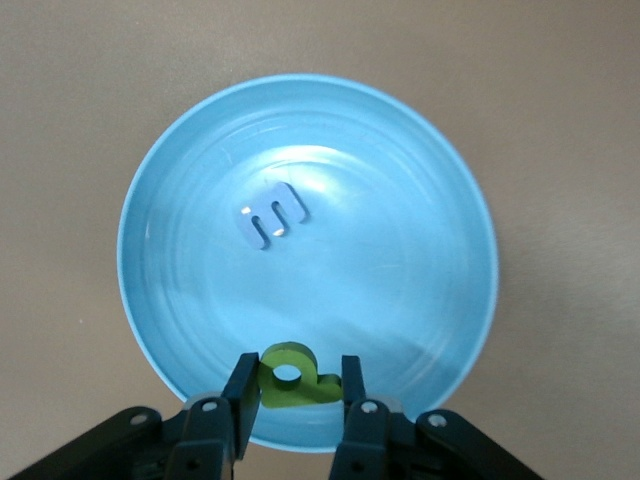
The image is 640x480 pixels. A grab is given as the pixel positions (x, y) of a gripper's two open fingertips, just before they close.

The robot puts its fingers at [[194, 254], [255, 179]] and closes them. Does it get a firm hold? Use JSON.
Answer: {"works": false, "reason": "slips"}

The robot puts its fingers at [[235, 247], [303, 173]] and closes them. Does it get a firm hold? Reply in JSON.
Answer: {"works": true}

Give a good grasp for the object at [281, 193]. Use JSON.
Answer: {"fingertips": [[248, 181], [295, 248]]}

